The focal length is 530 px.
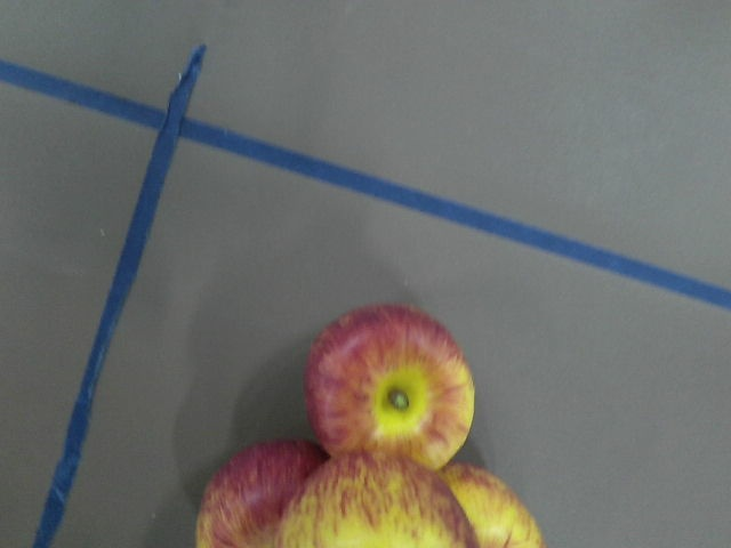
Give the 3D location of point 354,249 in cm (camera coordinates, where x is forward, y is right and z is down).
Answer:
(26.2, -0.6, -1.4)

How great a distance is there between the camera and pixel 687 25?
27.9 centimetres

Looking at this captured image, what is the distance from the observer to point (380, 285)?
26.2 cm

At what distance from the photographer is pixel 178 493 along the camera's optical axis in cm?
25.1

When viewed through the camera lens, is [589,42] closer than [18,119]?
No

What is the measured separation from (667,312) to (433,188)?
5.41 inches

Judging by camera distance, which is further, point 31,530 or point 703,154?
point 703,154

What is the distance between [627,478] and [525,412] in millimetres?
64

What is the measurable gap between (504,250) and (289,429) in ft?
0.452

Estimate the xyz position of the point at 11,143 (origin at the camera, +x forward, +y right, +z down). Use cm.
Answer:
(25.2, -16.9, -6.4)

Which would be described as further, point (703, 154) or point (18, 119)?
point (703, 154)

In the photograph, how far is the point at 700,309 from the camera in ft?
0.905

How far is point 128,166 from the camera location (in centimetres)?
25.6

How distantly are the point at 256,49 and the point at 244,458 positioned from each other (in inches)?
7.52

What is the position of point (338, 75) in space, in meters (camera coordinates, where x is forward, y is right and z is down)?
(0.264, -0.014, -0.100)

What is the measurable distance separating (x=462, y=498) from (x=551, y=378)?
0.086 m

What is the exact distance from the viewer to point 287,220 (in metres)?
0.260

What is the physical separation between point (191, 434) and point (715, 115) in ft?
1.027

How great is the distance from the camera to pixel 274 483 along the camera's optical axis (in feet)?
0.667

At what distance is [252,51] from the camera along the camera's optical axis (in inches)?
10.27

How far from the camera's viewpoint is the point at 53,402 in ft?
0.819
